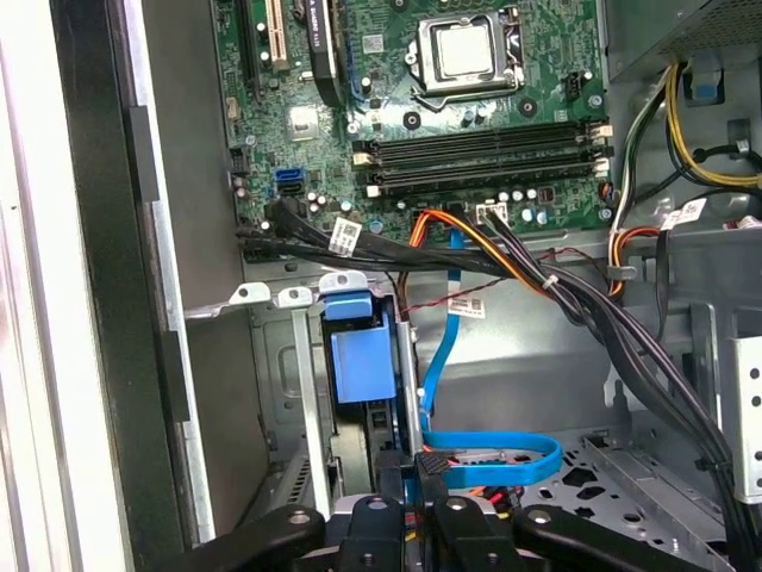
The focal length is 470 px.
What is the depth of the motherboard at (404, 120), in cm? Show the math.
Physical span: about 24.3 cm
Edge pixels: (225, 120), (606, 120)
Span in pixels = 606 - 225 = 381 px
Distance = focal length * physical span / span in pixels = 470 * 24.3 / 381 = 30.0 cm
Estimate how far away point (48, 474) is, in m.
0.343
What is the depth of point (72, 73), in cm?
15.1
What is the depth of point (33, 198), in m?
0.331
